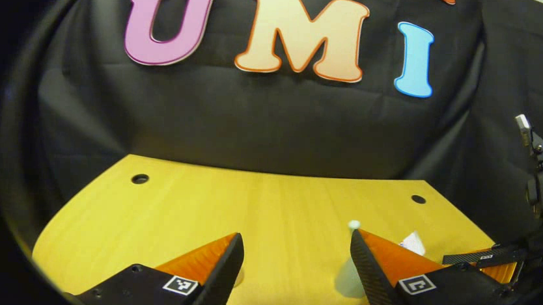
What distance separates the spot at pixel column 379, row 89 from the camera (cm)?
54.3
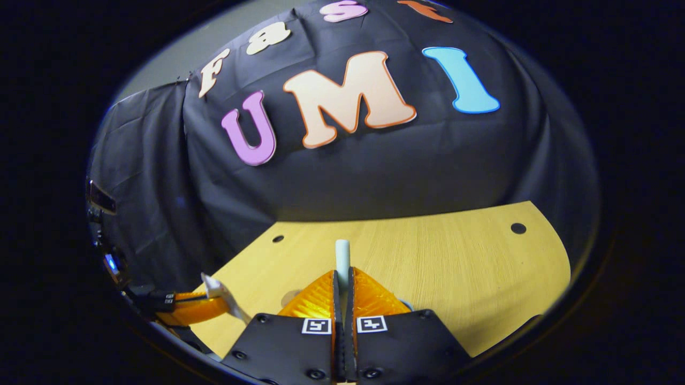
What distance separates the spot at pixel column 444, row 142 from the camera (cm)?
41.3
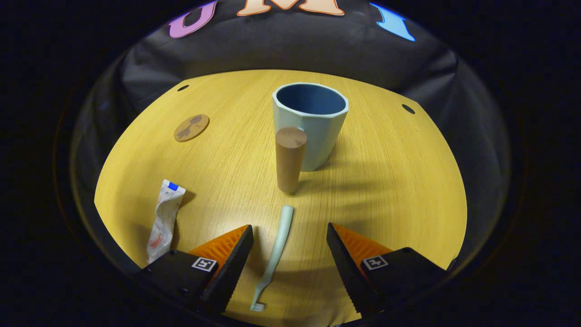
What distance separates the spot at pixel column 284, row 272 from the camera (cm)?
11.6
